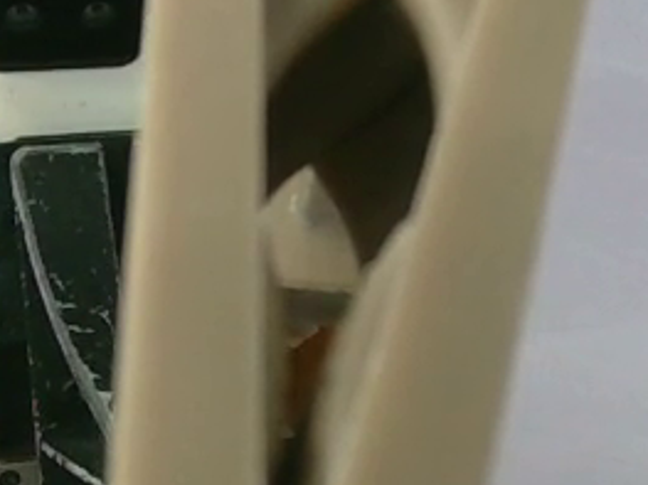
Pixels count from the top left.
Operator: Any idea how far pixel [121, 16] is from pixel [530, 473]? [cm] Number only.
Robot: 62.4
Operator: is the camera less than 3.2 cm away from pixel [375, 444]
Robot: No
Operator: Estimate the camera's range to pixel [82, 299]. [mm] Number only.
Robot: 254
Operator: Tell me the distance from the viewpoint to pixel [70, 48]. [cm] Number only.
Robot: 26.3
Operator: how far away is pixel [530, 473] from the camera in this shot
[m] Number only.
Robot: 0.806
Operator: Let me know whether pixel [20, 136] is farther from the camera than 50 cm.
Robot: No
